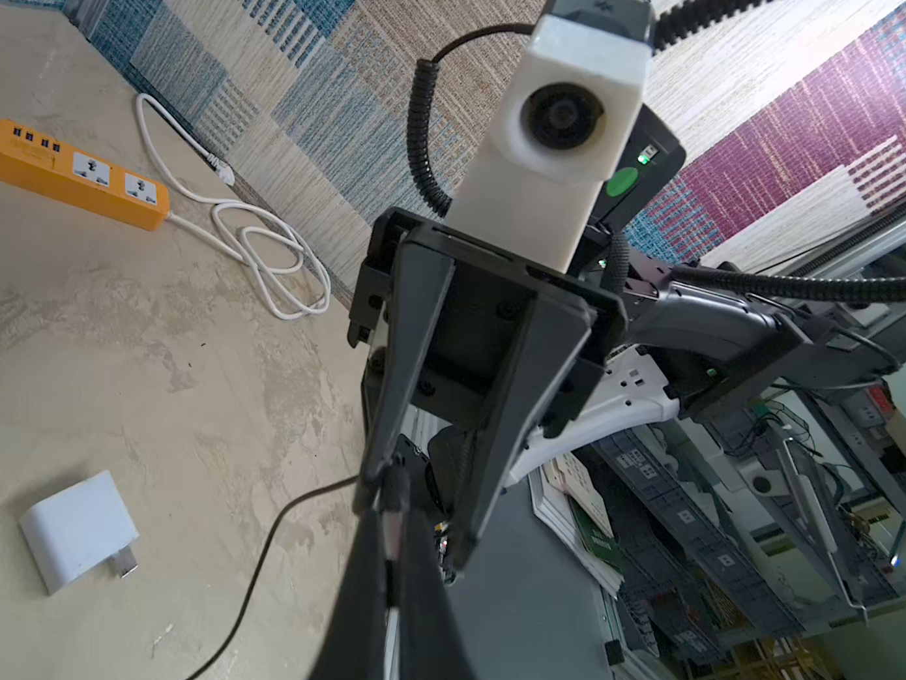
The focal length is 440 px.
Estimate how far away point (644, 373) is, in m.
0.439
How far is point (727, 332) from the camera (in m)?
0.357
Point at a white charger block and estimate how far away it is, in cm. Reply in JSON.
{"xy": [80, 527], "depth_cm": 28.4}
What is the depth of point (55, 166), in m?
0.429
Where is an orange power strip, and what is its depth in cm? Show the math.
Pixel: (32, 160)
Edge pixels: (69, 203), (88, 154)
Apparent span = sqrt((88 - 69)^2 + (203 - 154)^2) = 53 px
Physical span: about 5.4 cm
Depth = focal length * physical span / apparent span = 440 * 5.4 / 53 = 44.8 cm
